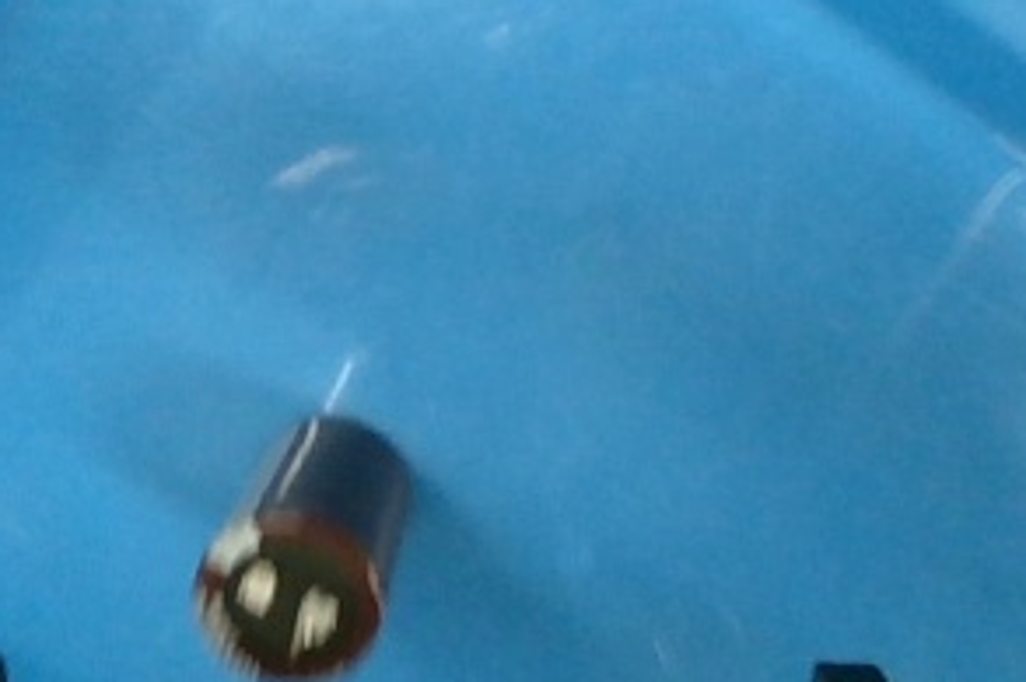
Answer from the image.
the capacitor observed depth (inches) ... 8.3
the capacitor grip opening (inches) ... 1.0
the blue tray near x=765, y=250 / the capacitor near x=309, y=543 distance (inches) ... 3.8
